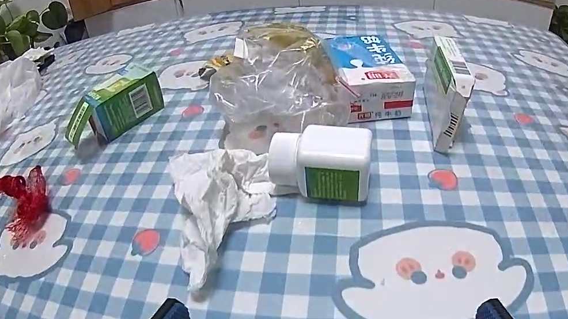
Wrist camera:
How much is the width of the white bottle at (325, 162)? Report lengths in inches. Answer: 2.7 inches
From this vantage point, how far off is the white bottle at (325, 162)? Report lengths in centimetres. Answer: 22.4 centimetres
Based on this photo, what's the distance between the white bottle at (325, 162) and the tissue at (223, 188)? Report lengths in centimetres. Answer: 6.9 centimetres
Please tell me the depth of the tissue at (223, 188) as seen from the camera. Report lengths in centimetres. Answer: 22.3 centimetres
